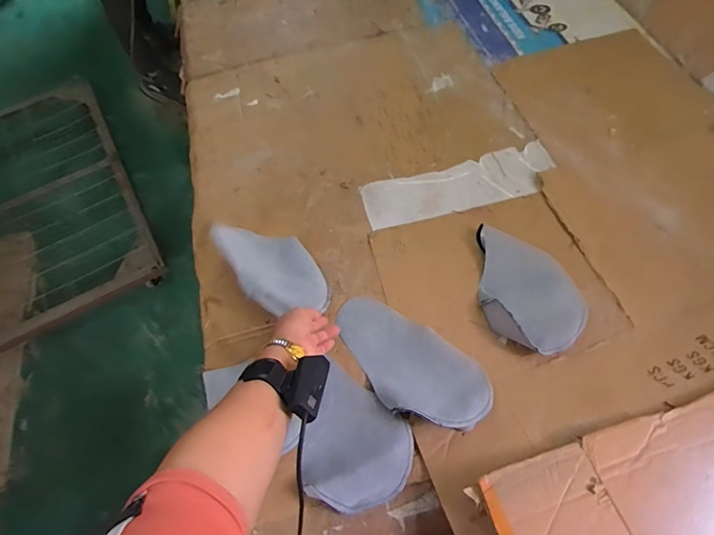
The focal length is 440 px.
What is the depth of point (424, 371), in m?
0.691
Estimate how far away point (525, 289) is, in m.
0.694
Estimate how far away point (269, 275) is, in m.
0.729
